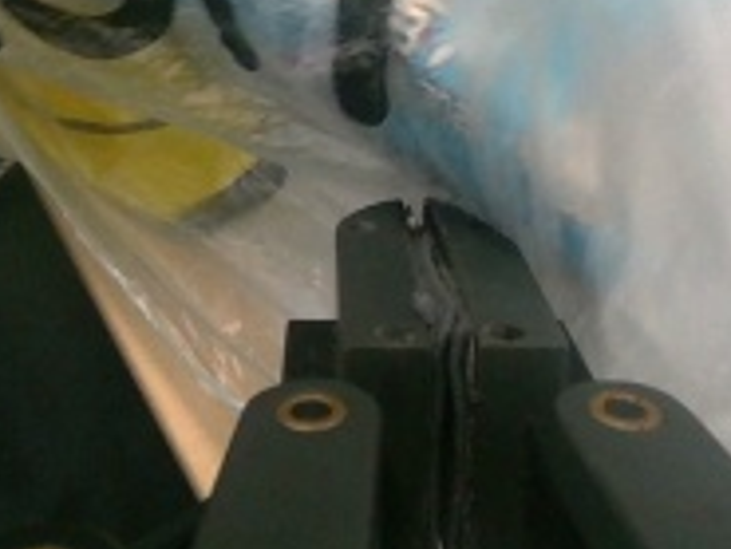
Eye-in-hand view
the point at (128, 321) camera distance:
17 cm.
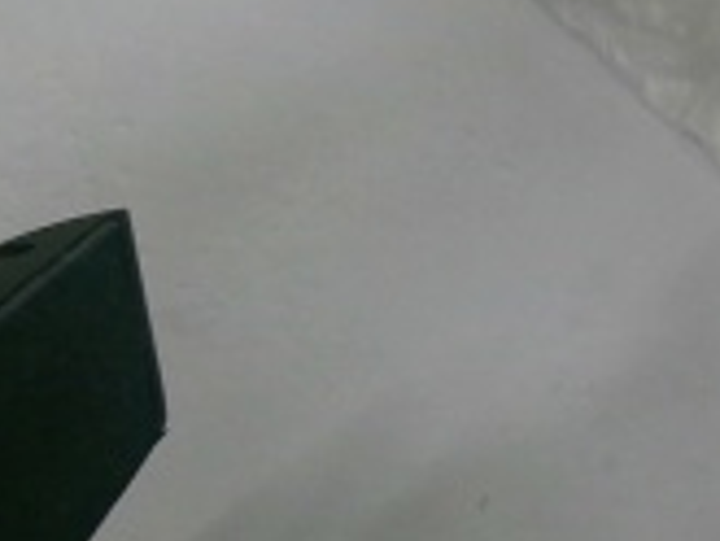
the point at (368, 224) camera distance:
15 cm.
